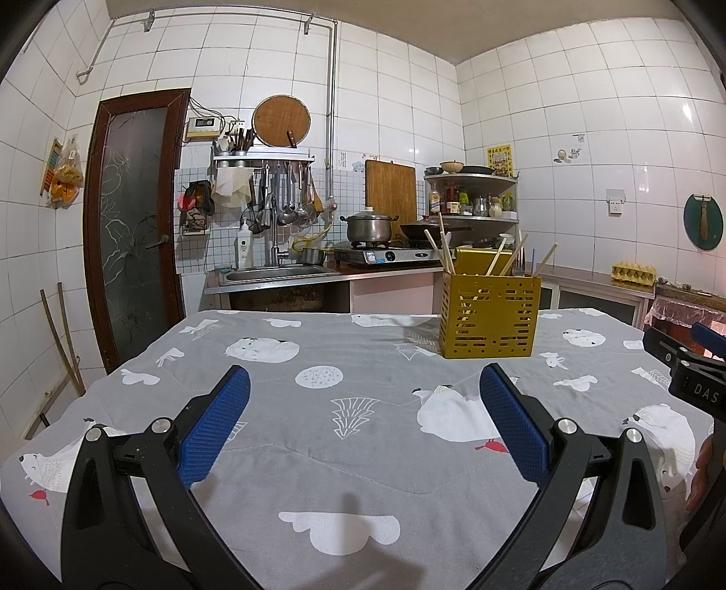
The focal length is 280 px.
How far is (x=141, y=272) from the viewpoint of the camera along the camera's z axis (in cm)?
124.9

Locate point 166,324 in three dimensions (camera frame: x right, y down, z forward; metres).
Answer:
(-1.172, 0.212, 1.365)

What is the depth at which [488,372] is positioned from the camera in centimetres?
10.1

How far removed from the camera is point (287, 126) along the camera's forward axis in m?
1.485

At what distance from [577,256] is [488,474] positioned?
6.532 feet

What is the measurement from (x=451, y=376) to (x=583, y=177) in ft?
6.428

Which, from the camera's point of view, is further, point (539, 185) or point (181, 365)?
point (539, 185)

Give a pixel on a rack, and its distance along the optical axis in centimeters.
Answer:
(265,154), 140.4 centimeters

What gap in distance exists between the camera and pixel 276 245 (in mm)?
1528

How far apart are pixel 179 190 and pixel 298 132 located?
2.634 feet

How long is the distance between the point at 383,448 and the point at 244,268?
1.439 metres

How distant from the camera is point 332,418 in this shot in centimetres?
26.7

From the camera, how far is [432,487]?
0.567 ft

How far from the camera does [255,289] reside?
3.653 ft

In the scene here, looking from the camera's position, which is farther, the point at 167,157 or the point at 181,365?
the point at 167,157

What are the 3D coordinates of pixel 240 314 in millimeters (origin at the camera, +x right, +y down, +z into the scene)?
(-272, 57, 582)

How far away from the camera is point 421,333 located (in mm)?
506

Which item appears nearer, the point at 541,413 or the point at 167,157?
the point at 541,413
